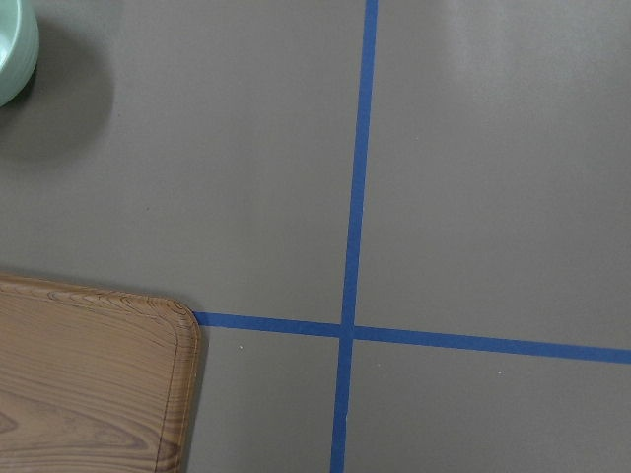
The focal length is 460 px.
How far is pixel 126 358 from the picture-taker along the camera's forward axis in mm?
335

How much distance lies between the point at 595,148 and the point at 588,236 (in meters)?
0.068

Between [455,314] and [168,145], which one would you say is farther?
[168,145]

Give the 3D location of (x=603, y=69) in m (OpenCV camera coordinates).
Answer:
(0.222, -0.131, 0.352)

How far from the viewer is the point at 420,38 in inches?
14.31

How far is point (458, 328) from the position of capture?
1.109ft

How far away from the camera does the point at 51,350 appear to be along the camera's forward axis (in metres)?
0.339

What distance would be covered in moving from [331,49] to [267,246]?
166 millimetres

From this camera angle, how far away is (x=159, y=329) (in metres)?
0.337

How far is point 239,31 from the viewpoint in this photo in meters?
0.373

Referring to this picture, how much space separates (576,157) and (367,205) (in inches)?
6.36

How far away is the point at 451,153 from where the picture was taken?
13.87 inches

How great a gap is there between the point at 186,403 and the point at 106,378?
6.1cm

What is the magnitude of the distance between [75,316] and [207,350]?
10.1 centimetres

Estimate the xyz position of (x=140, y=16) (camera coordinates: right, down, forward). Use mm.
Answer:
(-146, -185, 379)

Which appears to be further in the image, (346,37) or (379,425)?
(346,37)

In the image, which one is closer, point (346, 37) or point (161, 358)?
point (161, 358)

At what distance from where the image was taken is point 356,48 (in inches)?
14.41

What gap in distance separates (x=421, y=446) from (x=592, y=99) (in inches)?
11.48

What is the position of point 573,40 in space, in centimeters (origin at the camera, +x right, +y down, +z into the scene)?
(20.1, -15.5, 35.6)

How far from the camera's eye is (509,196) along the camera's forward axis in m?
0.346
